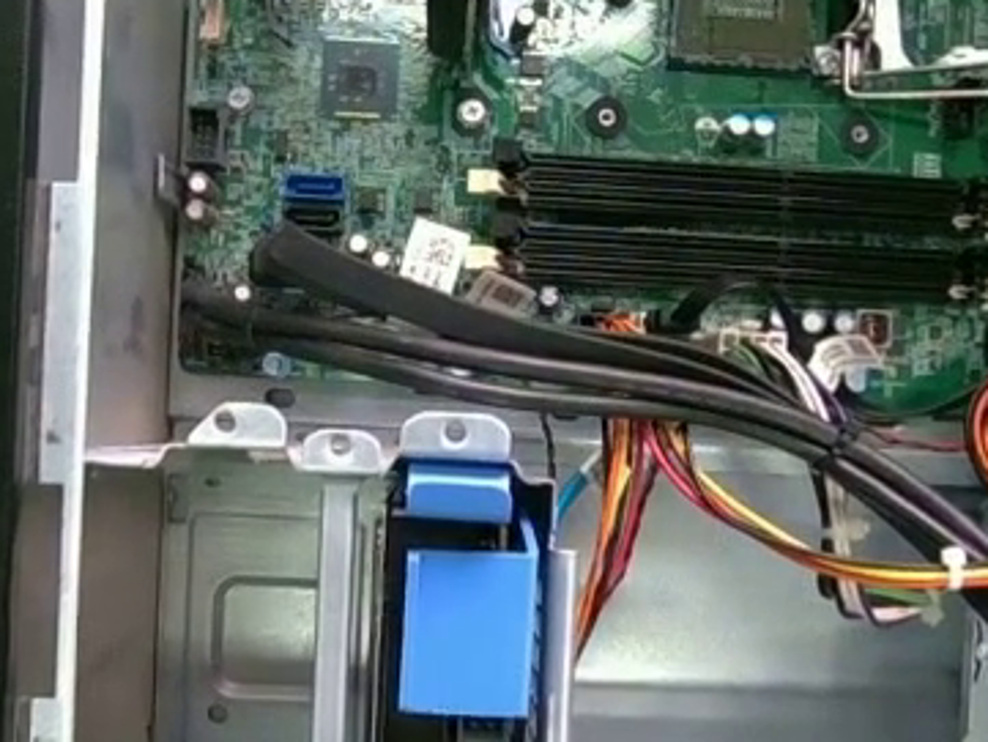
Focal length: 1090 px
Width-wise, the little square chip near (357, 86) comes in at 2.1 centimetres.
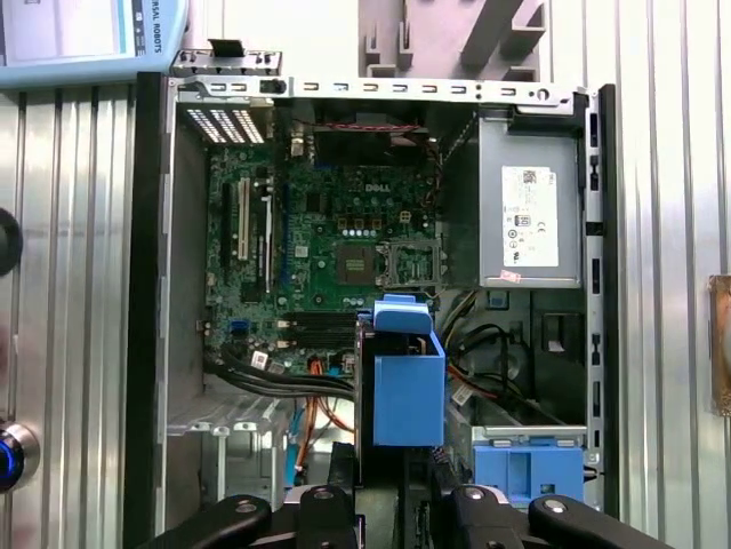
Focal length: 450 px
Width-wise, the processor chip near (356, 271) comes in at 3.9 centimetres.
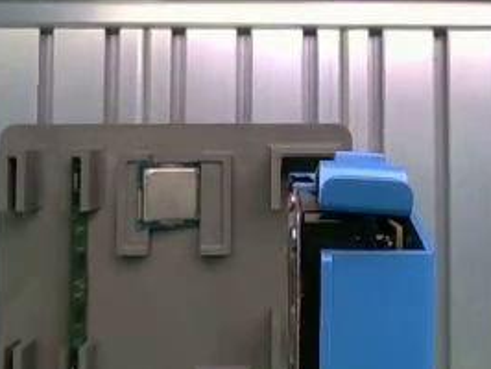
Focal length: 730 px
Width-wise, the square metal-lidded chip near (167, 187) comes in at 3.1 centimetres.
